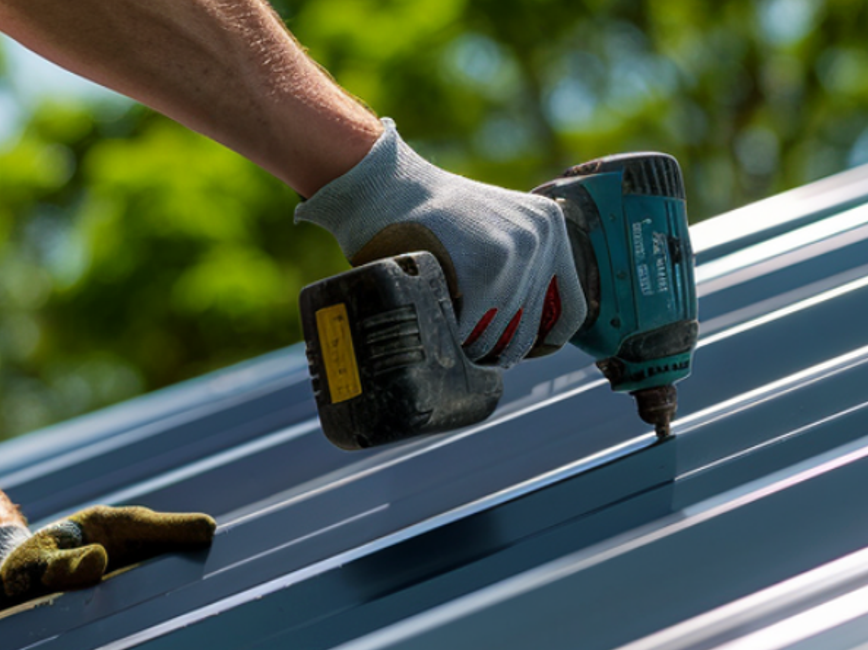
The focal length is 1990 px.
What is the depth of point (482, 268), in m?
1.008
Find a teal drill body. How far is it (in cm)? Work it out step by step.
Position in the image: (420, 341)
Endpoints: (313, 387), (691, 251)
Size in the image = √((691 - 313)² + (387 - 251)²) = 402 px
Actual size ≈ 20.9 cm
Depth = focal length × actual size / size in the image = 1990 × 20.9 / 402 = 103.5 cm
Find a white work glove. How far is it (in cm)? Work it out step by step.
Position in the image: (462, 241)
Endpoints: (342, 176), (583, 322)
Size in the image = √((583 - 342)² + (322 - 176)²) = 282 px
Actual size ≈ 14.2 cm
Depth = focal length × actual size / size in the image = 1990 × 14.2 / 282 = 100.2 cm
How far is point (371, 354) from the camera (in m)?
0.978
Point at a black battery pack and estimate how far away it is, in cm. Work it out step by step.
Position in the image: (392, 355)
Endpoints: (332, 278), (447, 430)
Size in the image = √((447 - 332)² + (430 - 278)²) = 191 px
Actual size ≈ 9.5 cm
Depth = focal length × actual size / size in the image = 1990 × 9.5 / 191 = 99.0 cm
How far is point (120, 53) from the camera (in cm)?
91.4
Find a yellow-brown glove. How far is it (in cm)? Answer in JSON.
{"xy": [69, 554], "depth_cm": 107.7}
